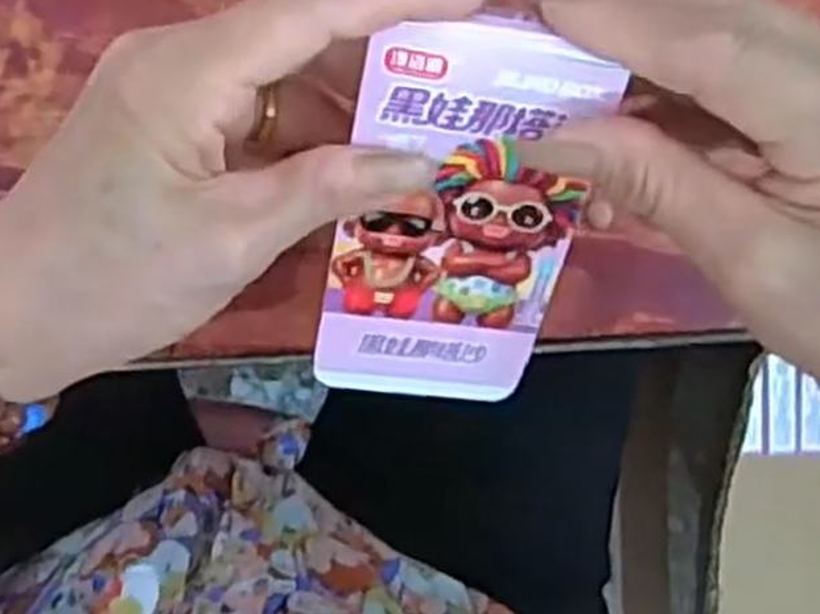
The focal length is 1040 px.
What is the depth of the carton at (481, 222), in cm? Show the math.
Opposite edges: (505, 15), (439, 397)
Real size ≈ 10.8 cm
Apparent size = √((505 − 439)² + (397 − 15)²) = 388 px
Depth = focal length × real size ÷ apparent size = 1040 × 10.8 ÷ 388 = 28.9 cm
